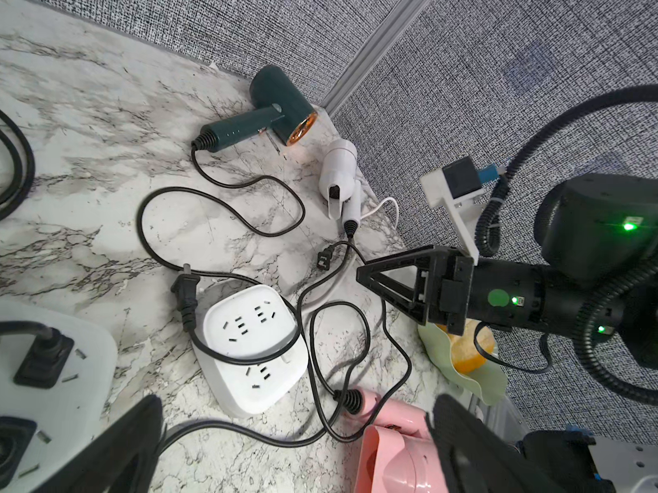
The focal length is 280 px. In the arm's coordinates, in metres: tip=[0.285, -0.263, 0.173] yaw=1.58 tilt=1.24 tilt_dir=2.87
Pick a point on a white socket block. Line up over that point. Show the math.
White socket block: at (247, 327)
Going straight down, the gripper lands at: (151, 447)
Offset right in the image ≈ 0.050 m
Offset up in the image ≈ 0.086 m
Image right, in the arm's axes = (cos(yaw), sin(yaw)) = (cos(1.58), sin(1.58)) = (-0.009, 1.000)
Image up, in the arm's axes = (-sin(yaw), cos(yaw)) = (-1.000, -0.009)
Move = offset right × image right + offset up × image up = 0.050 × (-0.009, 1.000) + 0.086 × (-1.000, -0.009) = (-0.086, 0.049) m
New position = tip + move = (0.285, -0.263) + (-0.086, 0.049) = (0.199, -0.214) m
Distance to move = √((-0.086)² + 0.049²) = 0.099 m
Lined up to begin with (within 0.02 m)? 0.099 ≥ 0.02, so no
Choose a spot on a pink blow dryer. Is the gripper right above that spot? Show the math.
Pink blow dryer: at (397, 464)
Going straight down, the gripper lands at: (151, 447)
Offset right in the image ≈ 0.214 m
Offset up in the image ≈ -0.006 m
Image right, in the arm's axes = (cos(yaw), sin(yaw)) = (cos(1.58), sin(1.58)) = (-0.009, 1.000)
Image up, in the arm's axes = (-sin(yaw), cos(yaw)) = (-1.000, -0.009)
Move = offset right × image right + offset up × image up = 0.214 × (-0.009, 1.000) + (-0.006) × (-1.000, -0.009) = (0.004, 0.214) m
New position = tip + move = (0.285, -0.263) + (0.004, 0.214) = (0.289, -0.049) m
Distance to move = √(0.004² + 0.214²) = 0.214 m
Lined up (within 0.02 m)? 0.214 ≥ 0.02, so no
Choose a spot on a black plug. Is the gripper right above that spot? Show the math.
Black plug: at (184, 288)
Going straight down, the gripper lands at: (151, 447)
Offset right in the image ≈ -0.012 m, after correcting for the viewing angle (in raw pixels, the point is right of the landing spot)
Offset up in the image ≈ 0.104 m
Image right, in the arm's axes = (cos(yaw), sin(yaw)) = (cos(1.58), sin(1.58)) = (-0.009, 1.000)
Image up, in the arm's axes = (-sin(yaw), cos(yaw)) = (-1.000, -0.009)
Move = offset right × image right + offset up × image up = -0.012 × (-0.009, 1.000) + 0.104 × (-1.000, -0.009) = (-0.104, -0.013) m
New position = tip + move = (0.285, -0.263) + (-0.104, -0.013) = (0.181, -0.276) m
Distance to move = √((-0.104)² + (-0.013)²) = 0.105 m
Lined up (within 0.02 m)? 0.105 ≥ 0.02, so no
